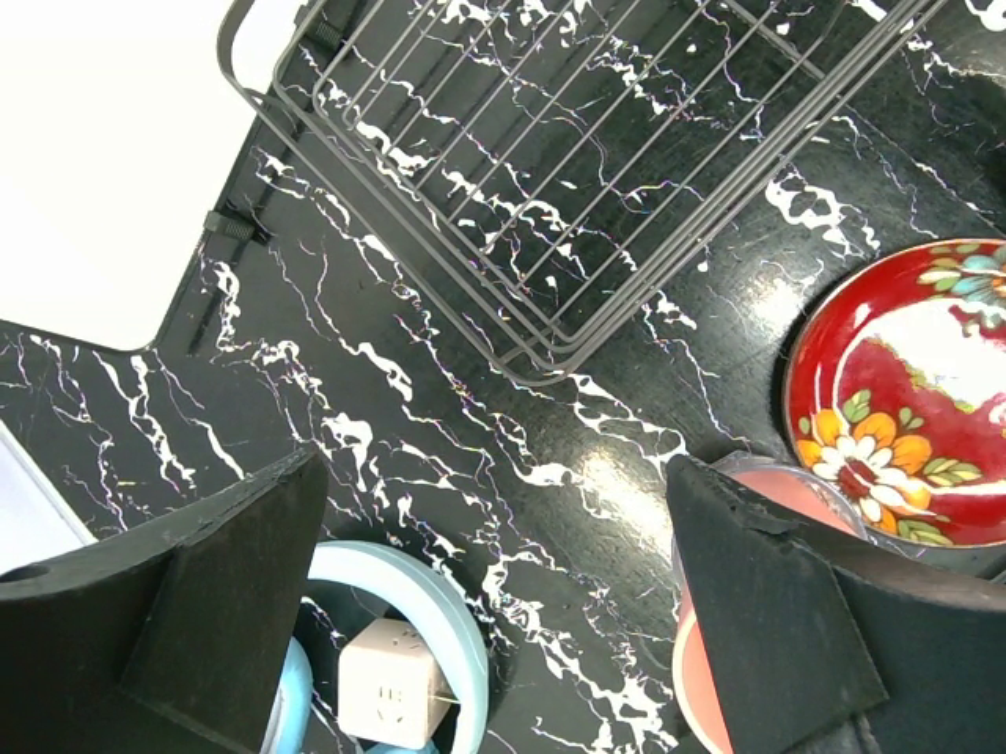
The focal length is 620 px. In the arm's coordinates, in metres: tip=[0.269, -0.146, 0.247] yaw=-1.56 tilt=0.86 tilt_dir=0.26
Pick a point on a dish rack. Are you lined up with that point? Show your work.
Dish rack: pixel (543, 156)
Going straight down, the gripper lands at: (607, 399)
Error right in the image ≈ -0.042 m
Error up in the image ≈ 0.149 m
Image right, in the arm's axes = (cos(yaw), sin(yaw)) = (cos(-1.56), sin(-1.56)) = (0.011, -1.000)
Image up, in the arm's axes = (-sin(yaw), cos(yaw)) = (1.000, 0.011)
Move = error right × image right + error up × image up = -0.042 × (0.011, -1.000) + 0.149 × (1.000, 0.011) = (0.149, 0.044) m
Goal = tip + move = (0.269, -0.146) + (0.149, 0.044) = (0.418, -0.102) m
Length of the move = √(0.149² + 0.044²) = 0.155 m
Lined up (within 0.02 m)? 0.155 ≥ 0.02, so no
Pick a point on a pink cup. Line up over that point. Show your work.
Pink cup: pixel (794, 487)
Going straight down, the gripper lands at: (607, 399)
Error right in the image ≈ 0.094 m
Error up in the image ≈ -0.032 m
Image right, in the arm's axes = (cos(yaw), sin(yaw)) = (cos(-1.56), sin(-1.56)) = (0.011, -1.000)
Image up, in the arm's axes = (-sin(yaw), cos(yaw)) = (1.000, 0.011)
Move = error right × image right + error up × image up = 0.094 × (0.011, -1.000) + (-0.032) × (1.000, 0.011) = (-0.031, -0.094) m
Goal = tip + move = (0.269, -0.146) + (-0.031, -0.094) = (0.238, -0.240) m
Length of the move = √((-0.031)² + (-0.094)²) = 0.099 m
Lined up already (within 0.02 m)? 0.099 ≥ 0.02, so no
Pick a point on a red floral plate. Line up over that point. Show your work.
Red floral plate: pixel (896, 377)
Going straight down, the gripper lands at: (607, 399)
Error right in the image ≈ 0.155 m
Error up in the image ≈ 0.017 m
Image right, in the arm's axes = (cos(yaw), sin(yaw)) = (cos(-1.56), sin(-1.56)) = (0.011, -1.000)
Image up, in the arm's axes = (-sin(yaw), cos(yaw)) = (1.000, 0.011)
Move = error right × image right + error up × image up = 0.155 × (0.011, -1.000) + 0.017 × (1.000, 0.011) = (0.019, -0.155) m
Goal = tip + move = (0.269, -0.146) + (0.019, -0.155) = (0.288, -0.301) m
Length of the move = √(0.019² + (-0.155)²) = 0.156 m
Lined up already (within 0.02 m)? 0.156 ≥ 0.02, so no
